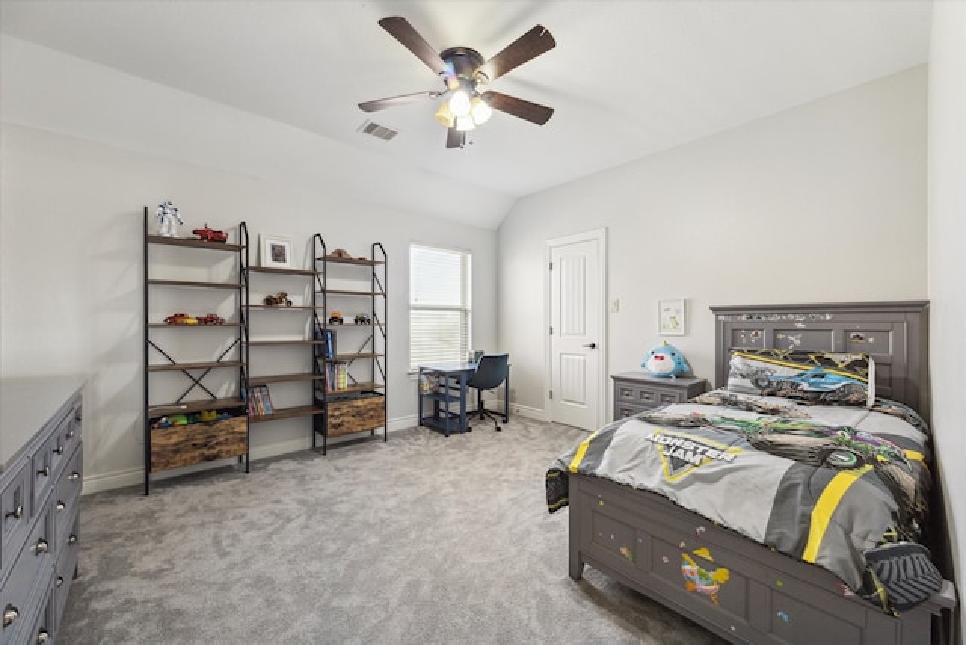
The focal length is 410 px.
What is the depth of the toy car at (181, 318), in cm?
320.7
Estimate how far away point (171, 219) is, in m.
3.119
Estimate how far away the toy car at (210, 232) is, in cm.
326.6
